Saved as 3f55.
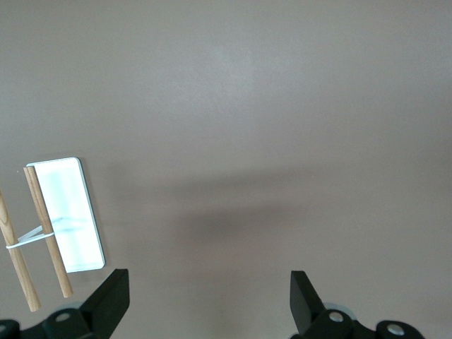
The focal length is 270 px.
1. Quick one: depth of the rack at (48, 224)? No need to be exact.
About 47 cm
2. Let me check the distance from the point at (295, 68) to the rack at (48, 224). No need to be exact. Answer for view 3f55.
About 52 cm
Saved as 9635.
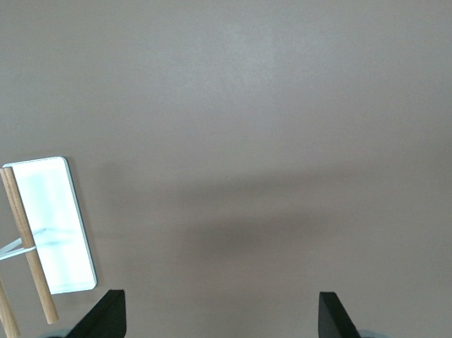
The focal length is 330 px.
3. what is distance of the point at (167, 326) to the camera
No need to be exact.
About 61 cm
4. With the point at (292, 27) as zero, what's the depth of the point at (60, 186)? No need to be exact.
About 7 cm
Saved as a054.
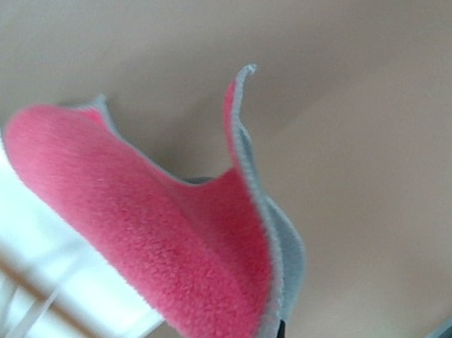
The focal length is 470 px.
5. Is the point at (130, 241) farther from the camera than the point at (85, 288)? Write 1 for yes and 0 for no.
0
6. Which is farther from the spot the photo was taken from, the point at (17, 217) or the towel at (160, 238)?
The point at (17, 217)
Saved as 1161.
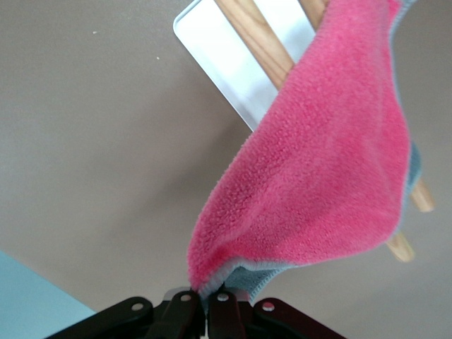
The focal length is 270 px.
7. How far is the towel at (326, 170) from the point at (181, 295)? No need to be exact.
About 11 cm
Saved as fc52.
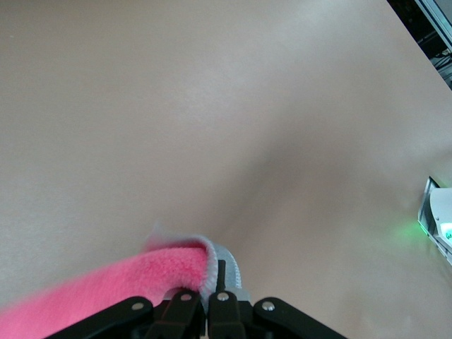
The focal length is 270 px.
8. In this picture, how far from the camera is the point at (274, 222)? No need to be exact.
About 47 cm
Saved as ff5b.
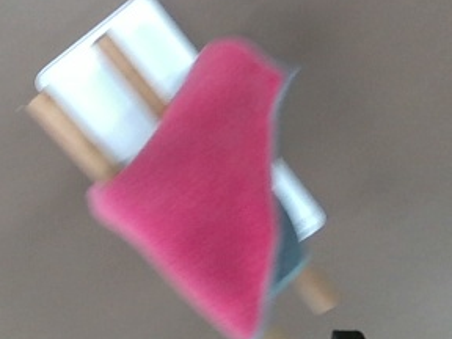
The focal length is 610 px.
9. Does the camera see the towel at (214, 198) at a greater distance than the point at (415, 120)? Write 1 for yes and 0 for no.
0
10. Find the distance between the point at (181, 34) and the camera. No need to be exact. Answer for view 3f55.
About 49 cm
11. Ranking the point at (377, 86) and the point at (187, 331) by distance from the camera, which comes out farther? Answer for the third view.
The point at (377, 86)
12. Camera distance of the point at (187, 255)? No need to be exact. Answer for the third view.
About 17 cm
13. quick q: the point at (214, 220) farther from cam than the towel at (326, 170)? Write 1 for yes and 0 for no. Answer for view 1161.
0
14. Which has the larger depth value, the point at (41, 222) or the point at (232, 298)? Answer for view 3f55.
The point at (232, 298)
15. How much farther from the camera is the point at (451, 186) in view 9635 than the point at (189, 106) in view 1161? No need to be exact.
25 cm
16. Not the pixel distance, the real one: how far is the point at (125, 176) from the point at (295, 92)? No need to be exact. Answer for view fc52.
About 41 cm
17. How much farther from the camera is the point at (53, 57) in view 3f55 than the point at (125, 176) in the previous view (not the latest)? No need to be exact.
13 cm
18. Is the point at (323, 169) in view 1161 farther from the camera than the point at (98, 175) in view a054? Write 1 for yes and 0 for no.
0
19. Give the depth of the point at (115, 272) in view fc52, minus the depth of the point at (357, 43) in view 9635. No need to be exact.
-20 cm
